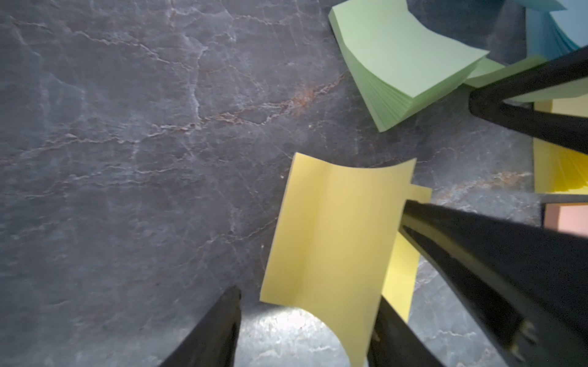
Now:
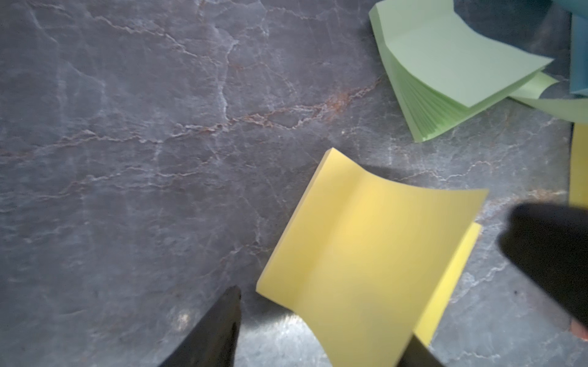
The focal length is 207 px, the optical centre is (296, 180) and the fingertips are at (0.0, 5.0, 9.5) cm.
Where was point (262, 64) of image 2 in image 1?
[231, 66]
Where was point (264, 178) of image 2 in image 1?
[236, 171]
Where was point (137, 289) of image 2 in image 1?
[119, 279]
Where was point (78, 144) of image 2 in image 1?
[61, 147]
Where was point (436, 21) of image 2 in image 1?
[391, 20]
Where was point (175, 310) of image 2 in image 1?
[155, 298]
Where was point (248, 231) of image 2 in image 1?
[223, 221]
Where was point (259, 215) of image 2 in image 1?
[233, 206]
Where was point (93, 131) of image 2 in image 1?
[74, 134]
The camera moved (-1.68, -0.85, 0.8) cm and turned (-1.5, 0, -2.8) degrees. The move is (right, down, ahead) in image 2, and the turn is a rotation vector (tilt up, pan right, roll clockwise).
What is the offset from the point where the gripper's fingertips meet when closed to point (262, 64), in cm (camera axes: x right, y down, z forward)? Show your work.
Same point in image 1: (231, 66)
Lens distortion: small
Corrected for the turn = (231, 66) rotated by (1.5, 0, 2.8) degrees = (236, 56)
Parallax in x = 236 − 262 = -26 px
Pixels from centre = 236 − 296 = -60 px
Depth = (focal length × move right − pixels from centre × move ahead) / parallax = (207 × (-1.68) − (-60) × 0.8) / (-26) = (-347.76 − (-48)) / (-26) = -299.76 / (-26) = 11.5 cm
Right of the camera ≈ -1.9 cm
Down from the camera ≈ -6.1 cm
Offset = (right, down, depth) − fingertips = (-1.9, -6.1, 11.5) − (0.0, 5.0, 9.5) = (-1.9, -11.1, 2.0) cm
Would the fingertips close on that exact spot? no
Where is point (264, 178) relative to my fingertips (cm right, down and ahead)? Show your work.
Same point in image 1: (236, 171)
Lens distortion: small
Corrected for the turn = (236, 171) rotated by (1.5, 0, 2.8) degrees = (237, 163)
Parallax in x = 237 − 264 = -27 px
Pixels from centre = 237 − 296 = -59 px
Depth = (focal length × move right − pixels from centre × move ahead) / parallax = (207 × (-1.68) − (-59) × 0.8) / (-27) = (-347.76 − (-47.2)) / (-27) = -300.56 / (-27) = 11.1 cm
Right of the camera = (x − centre x) × depth / focal length = (264 − 296) × 11.1 / 207 = -1.7 cm
Down from the camera = (y − centre y) × depth / focal length = (178 − 180) × 11.1 / 207 = -0.1 cm
Offset = (right, down, depth) − fingertips = (-1.7, -0.1, 11.1) − (0.0, 5.0, 9.5) = (-1.7, -5.1, 1.6) cm
Would the fingertips close on that exact spot? no
